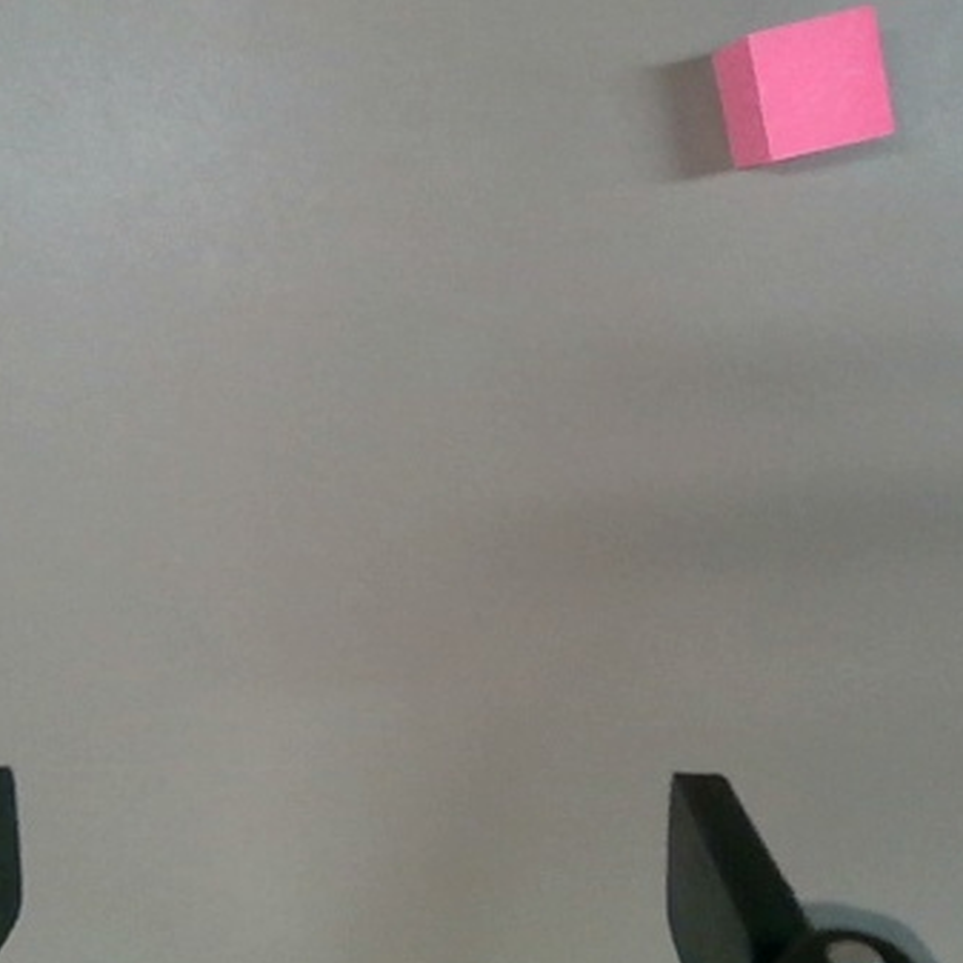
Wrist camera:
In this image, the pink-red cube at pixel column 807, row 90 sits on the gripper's right.
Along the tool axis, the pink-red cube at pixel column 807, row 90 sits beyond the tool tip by 14.2 in.
